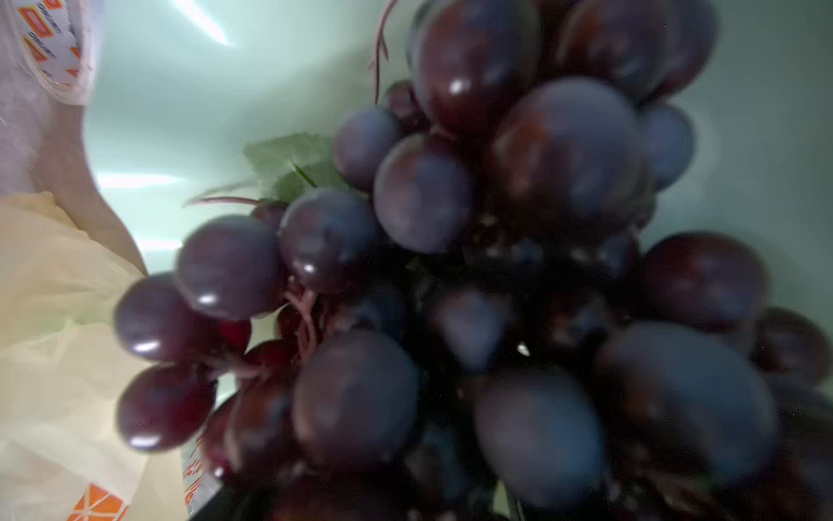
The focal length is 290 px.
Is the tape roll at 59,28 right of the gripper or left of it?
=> left
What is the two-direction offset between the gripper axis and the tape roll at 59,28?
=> 21.5 centimetres to the left, then 12.3 centimetres up
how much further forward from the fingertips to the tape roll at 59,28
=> 16.3 centimetres
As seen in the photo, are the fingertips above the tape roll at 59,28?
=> no
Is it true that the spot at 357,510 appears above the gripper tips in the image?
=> no
